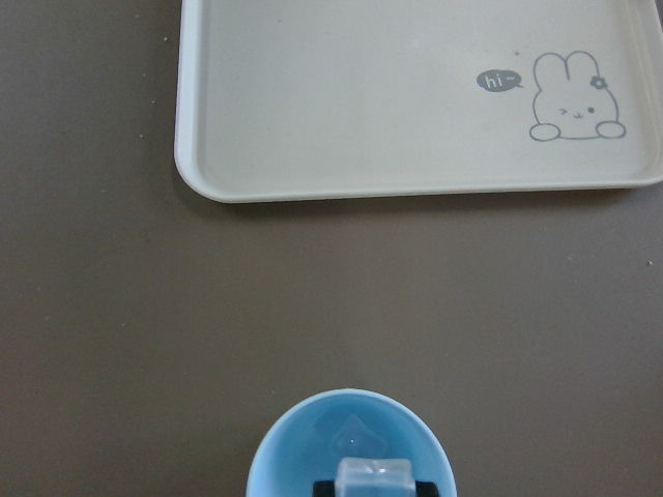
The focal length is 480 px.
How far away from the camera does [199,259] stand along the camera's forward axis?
0.282 m

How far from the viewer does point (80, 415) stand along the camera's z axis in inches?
10.27

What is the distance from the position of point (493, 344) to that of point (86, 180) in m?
0.262

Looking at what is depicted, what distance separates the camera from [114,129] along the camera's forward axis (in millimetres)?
304

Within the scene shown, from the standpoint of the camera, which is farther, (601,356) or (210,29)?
(210,29)

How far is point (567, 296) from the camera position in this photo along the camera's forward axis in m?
0.274

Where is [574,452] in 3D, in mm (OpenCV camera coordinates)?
(128, 109, 253)

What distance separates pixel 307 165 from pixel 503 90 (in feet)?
0.444

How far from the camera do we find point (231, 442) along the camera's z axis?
0.257 metres

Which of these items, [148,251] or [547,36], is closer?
[148,251]

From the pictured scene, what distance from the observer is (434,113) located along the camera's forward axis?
303 mm

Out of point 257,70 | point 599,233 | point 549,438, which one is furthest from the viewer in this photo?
point 257,70

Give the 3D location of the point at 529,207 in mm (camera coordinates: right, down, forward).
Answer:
(118, -24, 288)

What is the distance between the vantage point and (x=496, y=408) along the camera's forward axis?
260 millimetres

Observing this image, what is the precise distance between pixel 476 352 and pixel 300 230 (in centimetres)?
12.2

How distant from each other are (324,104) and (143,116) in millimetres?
116

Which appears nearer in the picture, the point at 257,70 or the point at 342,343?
the point at 342,343

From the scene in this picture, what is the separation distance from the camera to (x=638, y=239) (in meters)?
0.282

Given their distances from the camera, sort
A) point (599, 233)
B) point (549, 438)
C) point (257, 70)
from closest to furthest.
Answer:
point (549, 438), point (599, 233), point (257, 70)

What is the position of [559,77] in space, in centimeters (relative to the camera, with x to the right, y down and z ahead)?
(14.6, -11.0, 30.8)

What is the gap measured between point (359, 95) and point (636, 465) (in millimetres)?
262

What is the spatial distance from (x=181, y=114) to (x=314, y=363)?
17.1cm

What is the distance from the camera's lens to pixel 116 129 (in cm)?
30.4
